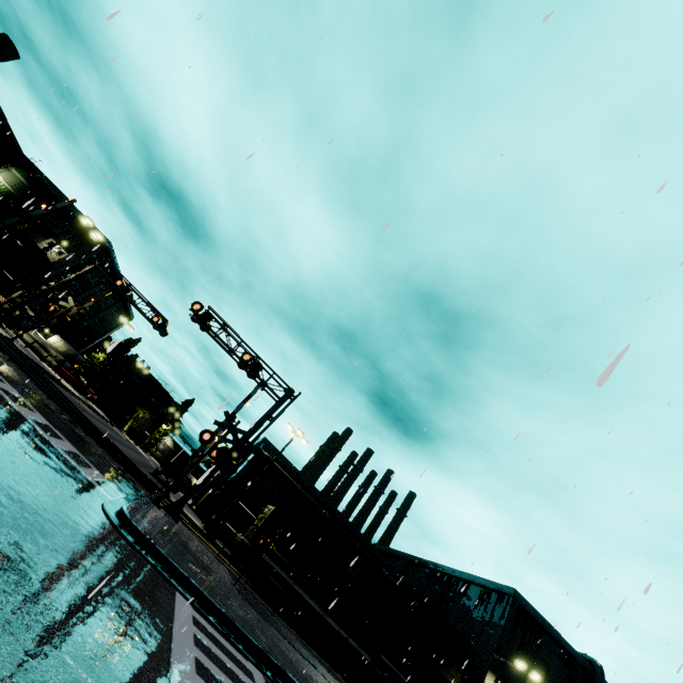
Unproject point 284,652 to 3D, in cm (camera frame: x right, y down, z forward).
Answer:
(-182, 992, 1089)

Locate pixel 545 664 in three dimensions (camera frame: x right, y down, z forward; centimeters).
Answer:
(2166, 3421, 3619)

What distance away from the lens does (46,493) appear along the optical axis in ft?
21.0

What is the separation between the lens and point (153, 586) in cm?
698

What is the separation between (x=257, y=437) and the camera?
62.9 ft

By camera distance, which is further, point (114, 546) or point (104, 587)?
point (114, 546)

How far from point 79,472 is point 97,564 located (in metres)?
5.78

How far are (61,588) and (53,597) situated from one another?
1.04 ft

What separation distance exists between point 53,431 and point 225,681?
34.5 ft

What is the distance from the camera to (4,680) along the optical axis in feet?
8.29

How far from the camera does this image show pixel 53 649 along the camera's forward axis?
3201 millimetres

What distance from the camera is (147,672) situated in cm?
417

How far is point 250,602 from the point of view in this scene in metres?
16.0

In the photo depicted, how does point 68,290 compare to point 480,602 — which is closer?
point 480,602

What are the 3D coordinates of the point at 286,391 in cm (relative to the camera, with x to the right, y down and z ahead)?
(-346, 313, 2152)

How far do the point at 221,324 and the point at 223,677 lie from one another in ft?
58.0

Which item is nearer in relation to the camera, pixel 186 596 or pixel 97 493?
pixel 186 596

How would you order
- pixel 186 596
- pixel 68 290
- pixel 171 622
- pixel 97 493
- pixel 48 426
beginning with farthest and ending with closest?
pixel 68 290, pixel 48 426, pixel 97 493, pixel 186 596, pixel 171 622

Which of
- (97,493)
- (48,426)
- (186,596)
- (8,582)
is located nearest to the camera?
(8,582)

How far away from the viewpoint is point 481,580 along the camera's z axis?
4047cm

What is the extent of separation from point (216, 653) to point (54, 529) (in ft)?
13.1

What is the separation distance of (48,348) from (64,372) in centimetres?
510

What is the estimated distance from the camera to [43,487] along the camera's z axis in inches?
258
